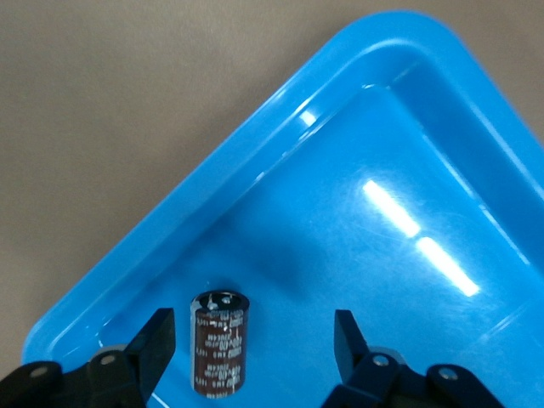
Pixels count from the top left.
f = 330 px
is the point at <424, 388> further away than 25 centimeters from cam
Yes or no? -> No
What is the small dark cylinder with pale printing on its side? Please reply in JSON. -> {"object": "capacitor"}
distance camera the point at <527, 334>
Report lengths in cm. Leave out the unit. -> 18.2
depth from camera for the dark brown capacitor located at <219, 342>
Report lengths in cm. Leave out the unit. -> 15.6
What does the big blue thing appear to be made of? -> Shiny plastic
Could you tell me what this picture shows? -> A dark brown cylindrical component with pale printing stands in a glossy blue tray on a brownish surface, with two black gripper fingers at the bottom edge.
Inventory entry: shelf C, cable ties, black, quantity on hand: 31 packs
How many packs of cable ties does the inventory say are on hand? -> The inventory lists 31 packs of cable ties on hand.
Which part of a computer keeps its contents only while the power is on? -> RAM
